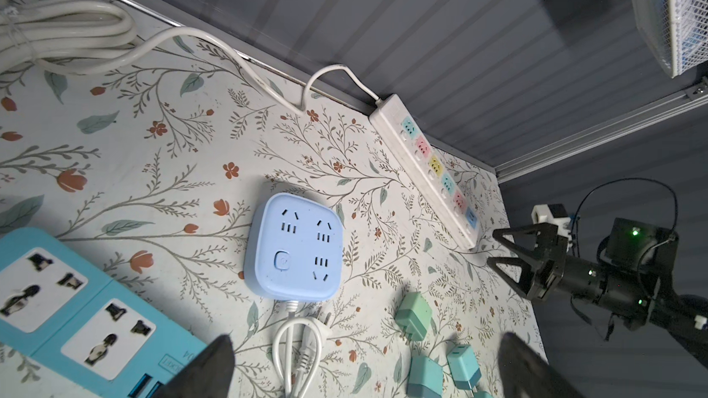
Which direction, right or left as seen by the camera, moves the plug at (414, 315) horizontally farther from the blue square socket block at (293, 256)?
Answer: right
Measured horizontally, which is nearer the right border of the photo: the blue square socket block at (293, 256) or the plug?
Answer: the plug
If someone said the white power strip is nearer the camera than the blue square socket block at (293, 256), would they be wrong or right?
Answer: wrong
